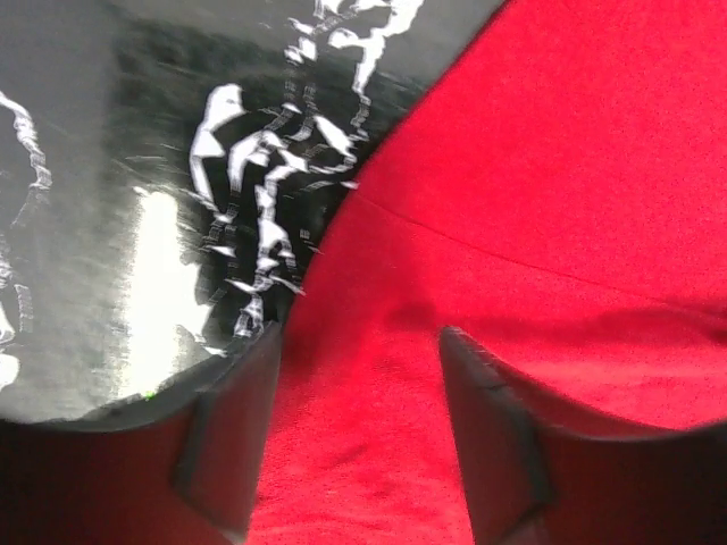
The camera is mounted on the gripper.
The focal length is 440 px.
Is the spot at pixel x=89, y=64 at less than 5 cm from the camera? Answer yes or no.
No
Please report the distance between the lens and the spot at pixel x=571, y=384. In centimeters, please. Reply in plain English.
The distance from the camera to the spot at pixel x=571, y=384 is 18.8 cm.
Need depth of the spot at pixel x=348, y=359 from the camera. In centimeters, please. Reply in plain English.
From the lens, the spot at pixel x=348, y=359 is about 16.2 cm away.
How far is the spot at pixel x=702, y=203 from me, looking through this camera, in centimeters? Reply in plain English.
From where the picture was taken, the spot at pixel x=702, y=203 is about 17.2 cm away.
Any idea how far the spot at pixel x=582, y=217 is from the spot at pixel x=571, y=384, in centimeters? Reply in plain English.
A string stretched from the spot at pixel x=582, y=217 to the spot at pixel x=571, y=384 would measure 7.2 cm.
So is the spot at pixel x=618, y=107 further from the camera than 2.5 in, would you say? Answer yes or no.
Yes
